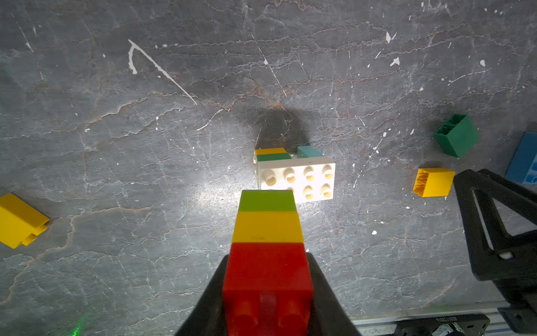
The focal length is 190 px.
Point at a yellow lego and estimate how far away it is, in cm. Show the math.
Position in the image: (433, 182)
Edge pixels: (433, 168), (434, 196)
Size in the image = √((434 − 433)² + (196 − 168)²) = 28 px
Physical size ≈ 3.5 cm
Distance = focal length × physical size ÷ size in the image = 190 × 3.5 ÷ 28 = 23.8 cm
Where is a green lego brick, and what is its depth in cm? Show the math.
Position in the image: (256, 200)
Edge pixels: (240, 200), (294, 200)
Size in the image = 294 − 240 = 54 px
Physical size ≈ 2.9 cm
Distance = focal length × physical size ÷ size in the image = 190 × 2.9 ÷ 54 = 10.2 cm
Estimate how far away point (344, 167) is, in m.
0.226
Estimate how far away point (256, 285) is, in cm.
6.3
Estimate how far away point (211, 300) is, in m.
0.064
